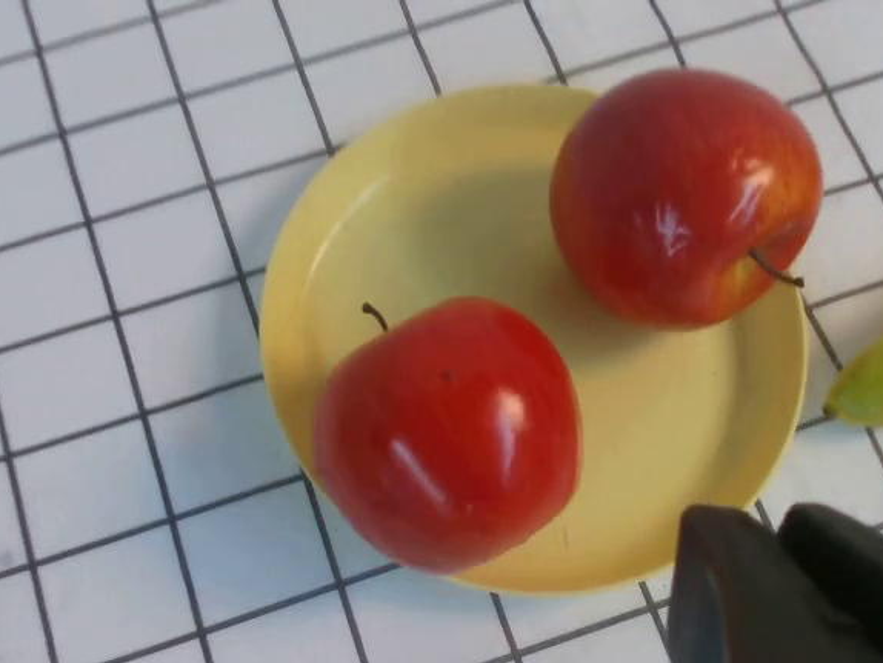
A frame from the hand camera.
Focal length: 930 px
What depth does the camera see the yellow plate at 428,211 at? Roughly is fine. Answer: 342 mm
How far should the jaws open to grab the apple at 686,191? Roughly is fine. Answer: 78 mm
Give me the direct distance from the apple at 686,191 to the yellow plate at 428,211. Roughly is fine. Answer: 106 mm
